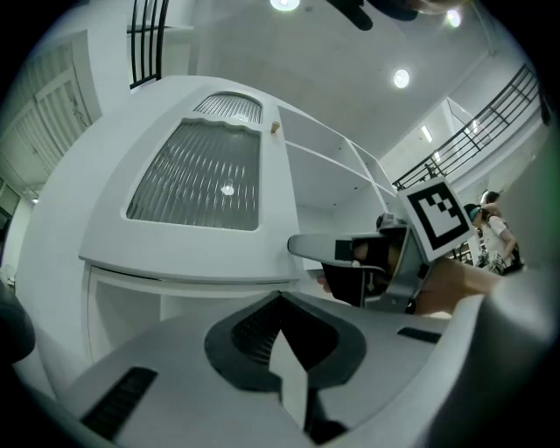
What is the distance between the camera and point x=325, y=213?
Approx. 61.0 centimeters.
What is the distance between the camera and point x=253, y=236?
Approx. 15.7 centimeters.
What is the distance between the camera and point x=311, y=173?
Approx. 40.4 centimeters.
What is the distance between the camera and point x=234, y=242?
Approx. 14.5 centimeters.
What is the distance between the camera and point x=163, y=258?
Approx. 10.9 centimeters.
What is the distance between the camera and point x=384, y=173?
Approx. 62.1 centimeters.
